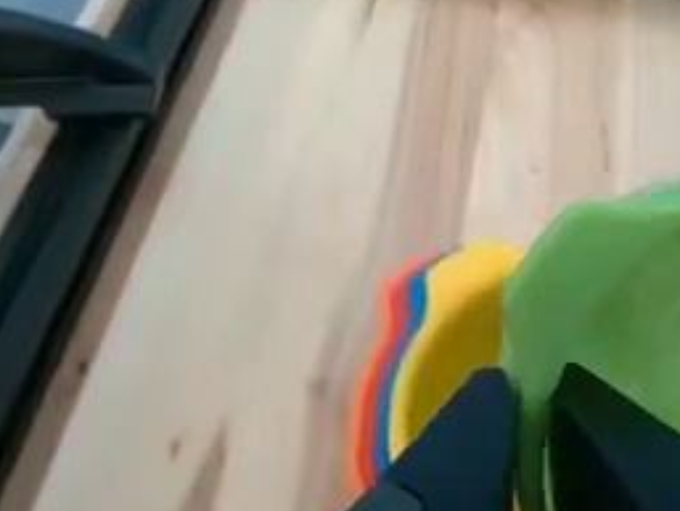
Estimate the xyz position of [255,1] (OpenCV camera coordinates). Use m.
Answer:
(-0.030, -0.094, 0.322)

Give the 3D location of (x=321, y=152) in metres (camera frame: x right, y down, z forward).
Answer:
(-0.005, -0.033, 0.276)

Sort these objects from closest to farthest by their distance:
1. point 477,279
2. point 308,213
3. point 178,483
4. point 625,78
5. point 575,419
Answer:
point 575,419 < point 477,279 < point 178,483 < point 308,213 < point 625,78

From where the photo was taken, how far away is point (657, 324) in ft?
0.388

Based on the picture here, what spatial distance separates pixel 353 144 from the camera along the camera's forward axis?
27.7 centimetres

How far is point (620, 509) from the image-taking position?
0.231 feet

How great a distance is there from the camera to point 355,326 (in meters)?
0.237

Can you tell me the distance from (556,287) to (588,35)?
0.224 metres

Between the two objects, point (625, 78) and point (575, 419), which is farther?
point (625, 78)

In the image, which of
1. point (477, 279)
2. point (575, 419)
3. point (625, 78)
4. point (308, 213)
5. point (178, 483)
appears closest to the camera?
point (575, 419)

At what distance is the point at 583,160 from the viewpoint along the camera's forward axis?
0.269 meters

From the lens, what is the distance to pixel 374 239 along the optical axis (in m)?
0.254

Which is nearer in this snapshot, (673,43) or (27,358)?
(27,358)

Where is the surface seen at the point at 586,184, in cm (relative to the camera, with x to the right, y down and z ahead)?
(7.8, -2.2, 26.3)

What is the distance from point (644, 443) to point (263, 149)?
21.3cm

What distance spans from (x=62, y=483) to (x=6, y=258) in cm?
5.9

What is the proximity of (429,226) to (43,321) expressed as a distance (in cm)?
10.9

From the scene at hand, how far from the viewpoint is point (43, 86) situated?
0.245 m

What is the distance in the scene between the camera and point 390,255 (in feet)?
0.822

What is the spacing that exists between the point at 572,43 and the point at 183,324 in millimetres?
169

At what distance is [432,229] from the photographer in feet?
0.839

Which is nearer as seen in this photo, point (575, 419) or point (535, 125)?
point (575, 419)

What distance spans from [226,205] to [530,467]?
0.182 m
